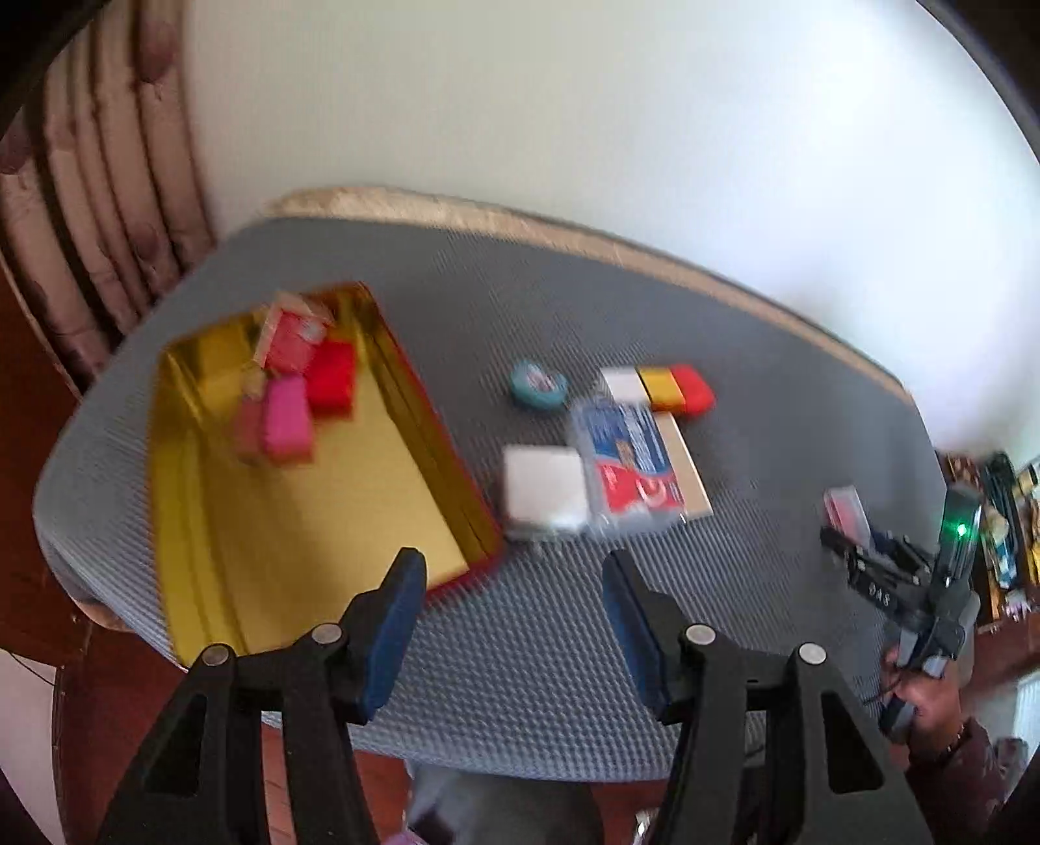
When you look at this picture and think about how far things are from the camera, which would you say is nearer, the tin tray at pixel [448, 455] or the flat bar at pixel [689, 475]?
The tin tray sits closer.

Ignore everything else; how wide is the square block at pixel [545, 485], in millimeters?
It measures about 48 mm.

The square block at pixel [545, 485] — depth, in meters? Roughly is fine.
0.22 m from the camera.

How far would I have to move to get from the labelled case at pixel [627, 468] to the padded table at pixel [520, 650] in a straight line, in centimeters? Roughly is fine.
Looks like 12 cm.

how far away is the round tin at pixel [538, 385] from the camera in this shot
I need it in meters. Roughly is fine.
Its depth is about 0.28 m.

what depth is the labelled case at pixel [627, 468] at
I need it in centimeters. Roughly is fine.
It's 24 cm away.

